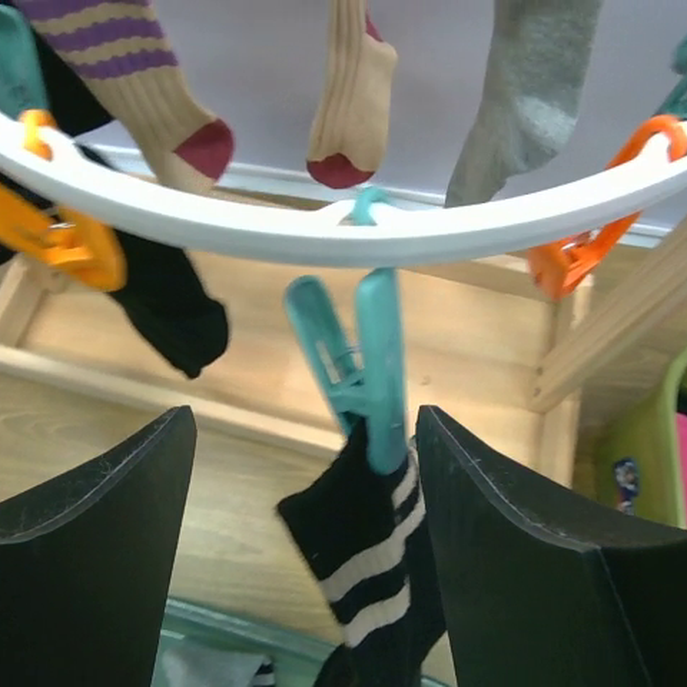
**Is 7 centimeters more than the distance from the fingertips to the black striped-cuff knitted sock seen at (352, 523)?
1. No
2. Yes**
2. Yes

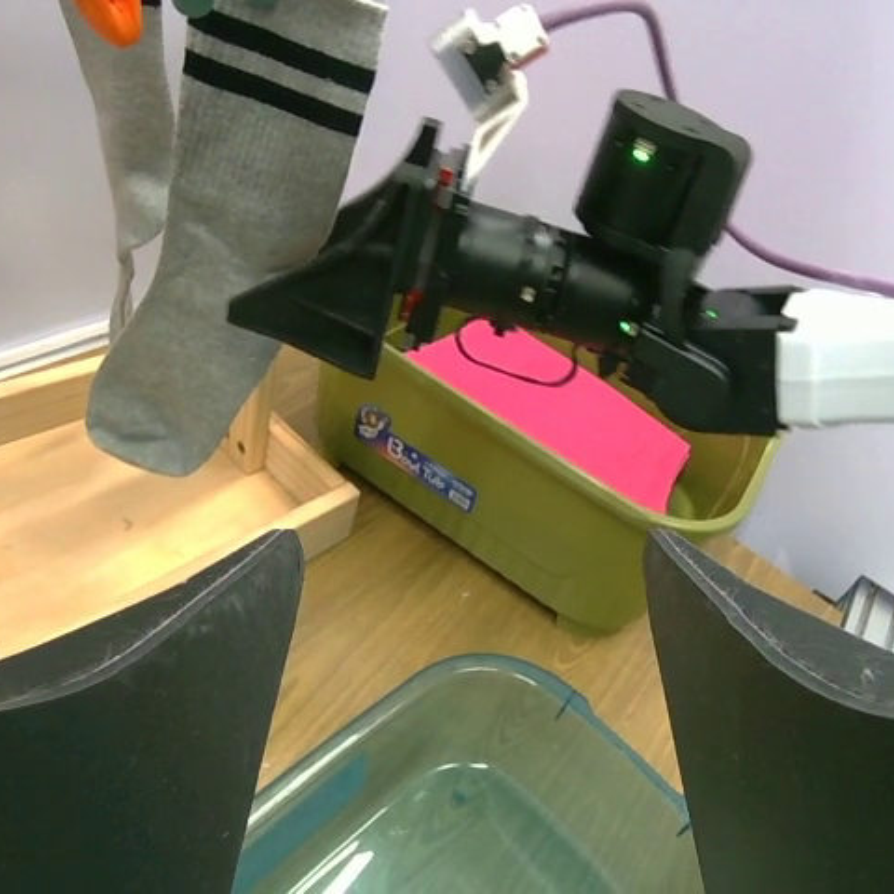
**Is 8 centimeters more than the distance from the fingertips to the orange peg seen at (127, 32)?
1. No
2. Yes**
1. No

